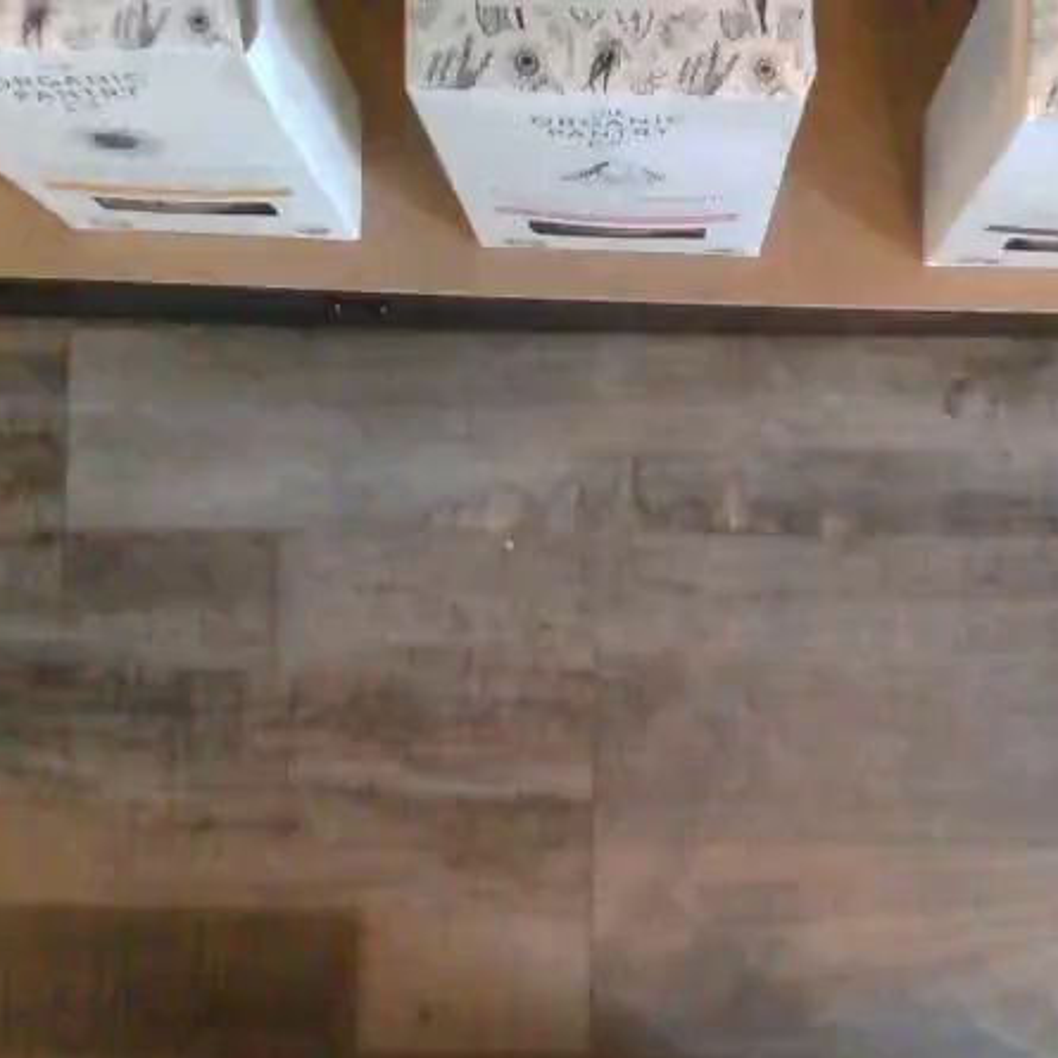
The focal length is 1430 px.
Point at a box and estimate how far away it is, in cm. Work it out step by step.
Location: (590, 129)
Opposite edges: (426, 127), (795, 127)
Span in pixels = 795 − 426 = 369 px
True span ≈ 11.7 cm
Depth = focal length × true span / span in pixels = 1430 × 11.7 / 369 = 45.3 cm
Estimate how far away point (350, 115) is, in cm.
58.8
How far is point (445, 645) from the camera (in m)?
0.671
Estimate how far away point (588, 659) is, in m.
0.671
